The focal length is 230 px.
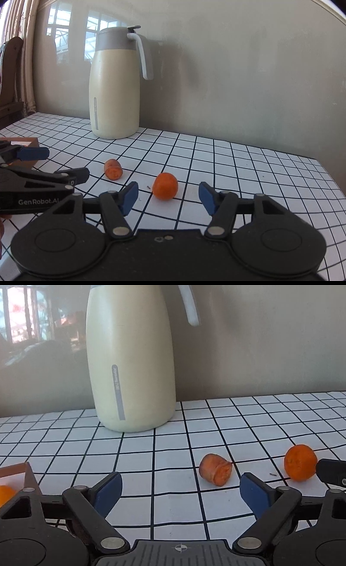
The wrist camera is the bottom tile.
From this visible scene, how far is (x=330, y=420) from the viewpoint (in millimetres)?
340

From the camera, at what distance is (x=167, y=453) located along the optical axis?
0.300m

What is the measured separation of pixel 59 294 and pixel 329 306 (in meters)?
0.586

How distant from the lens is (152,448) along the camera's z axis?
1.018ft

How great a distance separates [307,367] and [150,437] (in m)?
0.389

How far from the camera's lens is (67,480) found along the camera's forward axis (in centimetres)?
25.5

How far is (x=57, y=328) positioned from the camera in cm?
40.5

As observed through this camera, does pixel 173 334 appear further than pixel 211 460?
Yes

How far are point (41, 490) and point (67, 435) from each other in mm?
132

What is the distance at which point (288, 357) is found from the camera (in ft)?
1.468

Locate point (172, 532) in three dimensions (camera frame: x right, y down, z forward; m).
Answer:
(-0.001, 0.093, 0.189)

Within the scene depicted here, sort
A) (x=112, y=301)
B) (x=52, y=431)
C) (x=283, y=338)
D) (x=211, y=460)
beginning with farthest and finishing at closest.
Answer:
1. (x=283, y=338)
2. (x=52, y=431)
3. (x=112, y=301)
4. (x=211, y=460)

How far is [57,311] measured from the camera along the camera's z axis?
1.278ft

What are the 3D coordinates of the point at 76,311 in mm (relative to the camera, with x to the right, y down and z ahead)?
(-192, -223, 393)

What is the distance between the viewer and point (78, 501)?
0.085 metres

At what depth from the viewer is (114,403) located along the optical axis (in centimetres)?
32.2

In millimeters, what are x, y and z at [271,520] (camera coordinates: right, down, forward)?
(34, 33, 71)

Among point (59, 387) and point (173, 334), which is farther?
point (59, 387)

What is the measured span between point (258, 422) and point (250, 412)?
0.121 ft

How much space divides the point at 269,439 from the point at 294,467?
0.302 feet

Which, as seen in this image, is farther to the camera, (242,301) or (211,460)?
(242,301)

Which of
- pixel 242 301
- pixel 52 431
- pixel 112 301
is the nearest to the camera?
pixel 112 301

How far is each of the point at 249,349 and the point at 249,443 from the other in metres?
0.231
